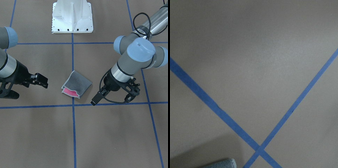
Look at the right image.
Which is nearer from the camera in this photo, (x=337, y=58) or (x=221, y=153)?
(x=221, y=153)

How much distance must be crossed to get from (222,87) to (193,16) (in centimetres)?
9.8

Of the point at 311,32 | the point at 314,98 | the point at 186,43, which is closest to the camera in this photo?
the point at 186,43

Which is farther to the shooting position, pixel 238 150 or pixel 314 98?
pixel 314 98

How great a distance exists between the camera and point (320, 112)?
330mm

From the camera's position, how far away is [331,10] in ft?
1.011

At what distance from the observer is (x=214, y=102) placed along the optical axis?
0.247 metres

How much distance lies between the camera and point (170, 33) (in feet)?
0.706

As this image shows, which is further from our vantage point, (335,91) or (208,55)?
(335,91)

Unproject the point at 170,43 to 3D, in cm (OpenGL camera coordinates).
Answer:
(-10.0, 4.9, -21.7)

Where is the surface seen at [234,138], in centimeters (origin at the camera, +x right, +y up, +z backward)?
(-3.0, -8.3, -26.6)

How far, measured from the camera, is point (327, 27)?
0.310 m

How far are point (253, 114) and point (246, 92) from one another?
0.125 feet

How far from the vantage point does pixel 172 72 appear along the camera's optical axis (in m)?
0.222

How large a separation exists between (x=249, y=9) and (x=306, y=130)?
23.7 cm

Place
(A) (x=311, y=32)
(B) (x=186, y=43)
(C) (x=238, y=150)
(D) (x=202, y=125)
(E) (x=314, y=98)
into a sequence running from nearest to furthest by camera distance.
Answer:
(B) (x=186, y=43), (D) (x=202, y=125), (C) (x=238, y=150), (A) (x=311, y=32), (E) (x=314, y=98)

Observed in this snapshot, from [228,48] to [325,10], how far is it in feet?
0.645

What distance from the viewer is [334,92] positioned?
1.114 feet

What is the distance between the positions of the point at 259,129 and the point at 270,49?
0.132 meters

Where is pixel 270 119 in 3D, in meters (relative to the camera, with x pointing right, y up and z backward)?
(0.029, -0.060, -0.287)

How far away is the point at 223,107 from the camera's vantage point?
253 millimetres

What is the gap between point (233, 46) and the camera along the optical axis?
0.810 ft

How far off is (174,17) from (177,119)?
0.127m
